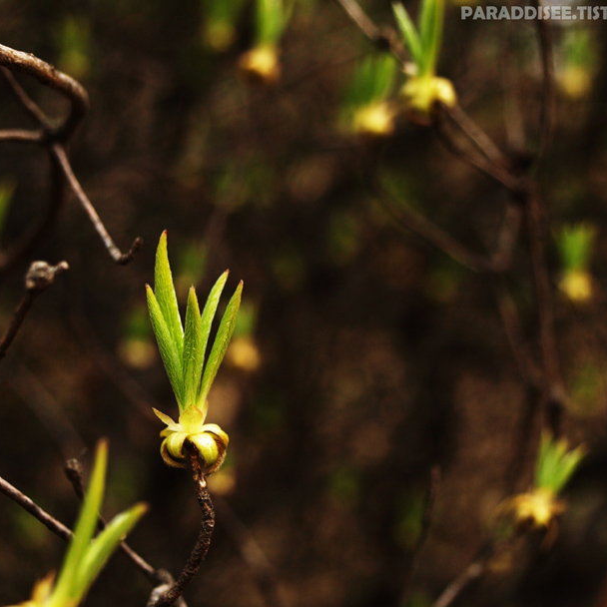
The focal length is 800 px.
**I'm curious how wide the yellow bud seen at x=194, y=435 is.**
1.5 centimeters.

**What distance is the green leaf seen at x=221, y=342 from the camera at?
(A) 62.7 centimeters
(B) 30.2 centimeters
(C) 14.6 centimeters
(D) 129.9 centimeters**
(C) 14.6 centimeters

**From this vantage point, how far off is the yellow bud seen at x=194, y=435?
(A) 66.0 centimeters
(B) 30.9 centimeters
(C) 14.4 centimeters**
(C) 14.4 centimeters

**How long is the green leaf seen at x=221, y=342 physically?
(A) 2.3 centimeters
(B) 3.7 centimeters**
(A) 2.3 centimeters

